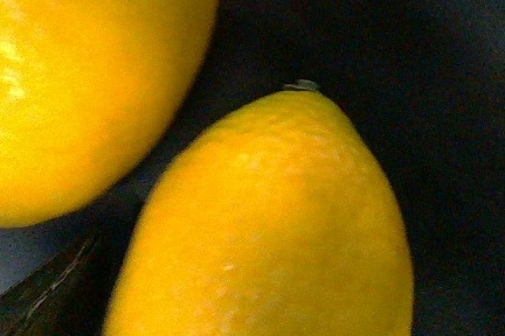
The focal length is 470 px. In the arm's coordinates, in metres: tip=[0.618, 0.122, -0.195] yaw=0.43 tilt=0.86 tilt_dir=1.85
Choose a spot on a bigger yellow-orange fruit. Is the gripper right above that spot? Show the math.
Bigger yellow-orange fruit: at (25, 27)
Spot straight below the gripper: (308, 242)
Offset right in the picture ≈ -0.050 m
Offset up in the picture ≈ 0.024 m
Picture right, in the arm's axes = (cos(yaw), sin(yaw)) = (cos(0.43), sin(0.43)) = (0.909, 0.417)
Picture up, in the arm's axes = (-sin(yaw), cos(yaw)) = (-0.417, 0.909)
Move = offset right · picture right + offset up · picture up = -0.050 · (0.909, 0.417) + 0.024 · (-0.417, 0.909) = (-0.055, 0.001) m
New position = tip + move = (0.618, 0.122) + (-0.055, 0.001) = (0.563, 0.123) m
Length of the move = √((-0.055)² + 0.001²) = 0.055 m
Lined up (within 0.02 m)? 0.055 ≥ 0.02, so no
